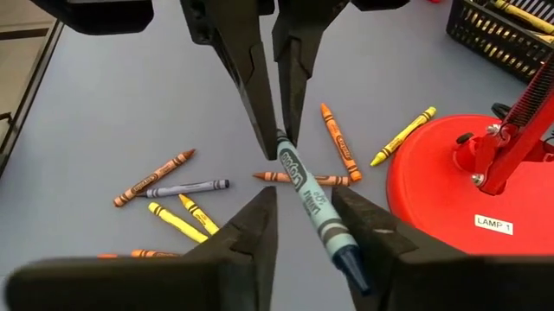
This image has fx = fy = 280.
### If the arm slides the blue-grey crayon at (339, 242) to the right in the image, does that move it toward or away from the yellow crayon at (424, 117)?
toward

### Looking at a see-through print of this image from the printed side, is the blue-grey crayon at (339, 242) to the right or left of the yellow crayon at (424, 117)?
left

### Should a stitched panorama frame go on the left or right edge to reveal more space on the side of the gripper opposite the pale orange crayon at (355, 173)?
left

### Is the gripper's horizontal pixel coordinate smaller or larger than the pale orange crayon at (355, 173)'s, when x is measured from the right edge of the camera image?
larger

### Should the photographer's focus distance for the blue-grey crayon at (339, 242) be set nearer or farther compared with that for the pale orange crayon at (355, 173)?
nearer

### Does reaching the yellow crayon at (424, 117) with the camera take a longer move than reaching the blue-grey crayon at (339, 242)?
yes

